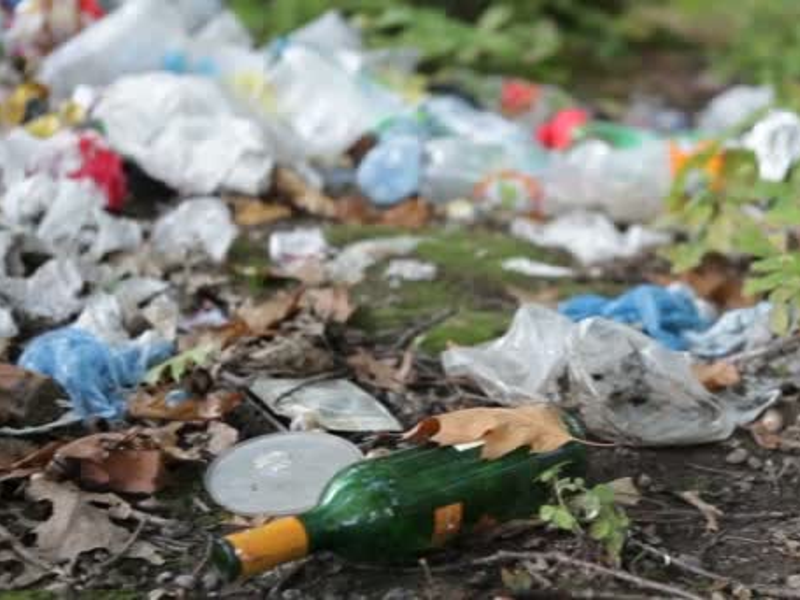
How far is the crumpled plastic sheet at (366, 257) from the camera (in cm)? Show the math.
Edge pixels: (334, 281), (413, 235)
Physical size ≈ 23.1 cm
Size in the image = √((413 − 334)² + (281 − 235)²) = 91 px
Focal length ≈ 1250 px
Depth = focal length × physical size ÷ size in the image = 1250 × 23.1 ÷ 91 = 317.3 cm
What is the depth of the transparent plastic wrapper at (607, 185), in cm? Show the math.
Edge pixels: (541, 180), (672, 180)
Physical size ≈ 38.9 cm
Size in the image = 672 − 541 = 131 px
Depth = focal length × physical size ÷ size in the image = 1250 × 38.9 ÷ 131 = 371.2 cm
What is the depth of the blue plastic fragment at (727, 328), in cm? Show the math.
Edge pixels: (691, 344), (770, 322)
Physical size ≈ 18.2 cm
Size in the image = √((770 − 691)² + (344 − 322)²) = 82 px
Depth = focal length × physical size ÷ size in the image = 1250 × 18.2 ÷ 82 = 277.4 cm
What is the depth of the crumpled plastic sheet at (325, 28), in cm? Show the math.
Edge pixels: (288, 36), (360, 34)
Physical size ≈ 26.0 cm
Size in the image = √((360 − 288)² + (36 − 34)²) = 72 px
Depth = focal length × physical size ÷ size in the image = 1250 × 26.0 ÷ 72 = 451.4 cm
